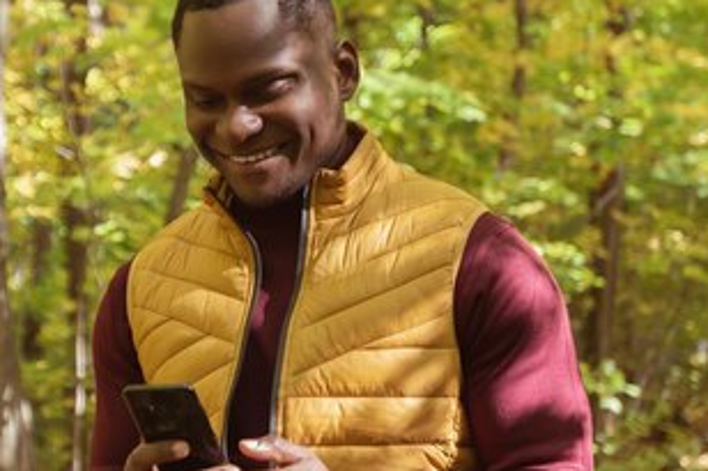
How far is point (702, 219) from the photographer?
15312mm

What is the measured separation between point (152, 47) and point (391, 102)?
202cm

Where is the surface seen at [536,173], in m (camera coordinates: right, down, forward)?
(1.89, -0.64, 13.96)

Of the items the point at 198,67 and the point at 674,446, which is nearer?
the point at 198,67

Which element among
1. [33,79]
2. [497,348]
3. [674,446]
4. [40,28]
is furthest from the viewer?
[674,446]

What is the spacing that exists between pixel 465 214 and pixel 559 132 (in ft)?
36.7

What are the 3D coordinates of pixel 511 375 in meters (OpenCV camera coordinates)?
(0.21, 0.19, 1.80)

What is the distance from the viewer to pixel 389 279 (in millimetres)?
1881

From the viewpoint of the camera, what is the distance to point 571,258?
453 inches

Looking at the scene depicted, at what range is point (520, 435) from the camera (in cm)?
180

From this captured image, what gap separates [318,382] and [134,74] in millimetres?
8379

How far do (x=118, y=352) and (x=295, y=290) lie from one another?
1.27 ft

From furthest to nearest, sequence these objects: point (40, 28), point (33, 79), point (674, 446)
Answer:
point (674, 446) → point (33, 79) → point (40, 28)

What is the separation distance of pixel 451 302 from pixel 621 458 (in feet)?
47.7

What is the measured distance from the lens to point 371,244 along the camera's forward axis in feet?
6.31

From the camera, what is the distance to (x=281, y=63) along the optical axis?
1.86m

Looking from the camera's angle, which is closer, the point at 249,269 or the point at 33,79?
the point at 249,269

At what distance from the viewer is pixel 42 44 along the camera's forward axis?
435 inches

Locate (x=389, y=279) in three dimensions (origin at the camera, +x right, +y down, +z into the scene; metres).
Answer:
(0.05, 0.06, 1.88)

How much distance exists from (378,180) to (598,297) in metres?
14.0

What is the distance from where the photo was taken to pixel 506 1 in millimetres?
13716

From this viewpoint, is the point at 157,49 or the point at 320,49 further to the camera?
the point at 157,49

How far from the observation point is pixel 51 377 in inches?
508
